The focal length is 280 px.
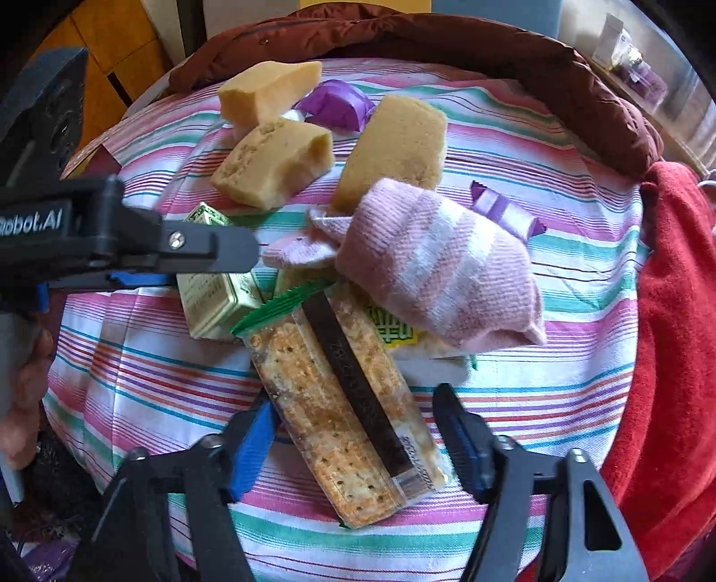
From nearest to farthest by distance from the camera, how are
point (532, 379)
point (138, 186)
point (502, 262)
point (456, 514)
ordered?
point (502, 262) → point (456, 514) → point (532, 379) → point (138, 186)

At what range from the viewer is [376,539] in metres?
0.099

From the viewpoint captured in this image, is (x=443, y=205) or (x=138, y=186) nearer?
(x=443, y=205)

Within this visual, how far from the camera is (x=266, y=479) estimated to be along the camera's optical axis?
11.2 cm

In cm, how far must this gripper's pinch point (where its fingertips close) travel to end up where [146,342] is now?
13.9

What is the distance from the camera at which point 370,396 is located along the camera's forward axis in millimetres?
97

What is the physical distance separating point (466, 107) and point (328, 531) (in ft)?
1.091

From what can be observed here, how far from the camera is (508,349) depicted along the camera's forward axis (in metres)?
0.127

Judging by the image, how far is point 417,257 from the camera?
0.079 meters

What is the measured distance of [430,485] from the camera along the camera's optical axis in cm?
9.2

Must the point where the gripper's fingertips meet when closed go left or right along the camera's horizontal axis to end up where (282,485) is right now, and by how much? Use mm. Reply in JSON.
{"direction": "left", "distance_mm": 37}

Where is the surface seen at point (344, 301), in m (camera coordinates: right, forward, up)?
(-0.005, 0.104, 0.005)

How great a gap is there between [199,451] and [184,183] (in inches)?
8.27

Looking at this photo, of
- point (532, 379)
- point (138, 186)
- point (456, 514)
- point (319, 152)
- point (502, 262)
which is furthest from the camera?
point (138, 186)

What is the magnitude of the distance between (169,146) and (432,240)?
317mm

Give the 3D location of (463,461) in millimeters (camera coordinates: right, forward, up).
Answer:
(35, 76, -48)

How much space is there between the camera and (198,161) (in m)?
0.185

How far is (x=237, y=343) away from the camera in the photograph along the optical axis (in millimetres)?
136

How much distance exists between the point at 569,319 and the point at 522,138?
0.571ft

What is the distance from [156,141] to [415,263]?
0.365m

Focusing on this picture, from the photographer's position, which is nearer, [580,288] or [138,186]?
[580,288]

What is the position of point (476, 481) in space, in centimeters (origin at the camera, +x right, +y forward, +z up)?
(3.5, 6.4, -4.9)

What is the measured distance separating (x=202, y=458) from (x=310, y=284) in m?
0.075

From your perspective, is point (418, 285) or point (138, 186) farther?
point (138, 186)

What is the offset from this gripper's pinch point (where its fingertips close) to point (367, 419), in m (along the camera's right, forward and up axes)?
(0.003, -0.033, -0.002)

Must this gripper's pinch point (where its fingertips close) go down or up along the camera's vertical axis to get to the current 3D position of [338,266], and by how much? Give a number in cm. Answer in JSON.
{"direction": "up", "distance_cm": 5.3}

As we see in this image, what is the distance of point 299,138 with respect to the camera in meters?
0.139
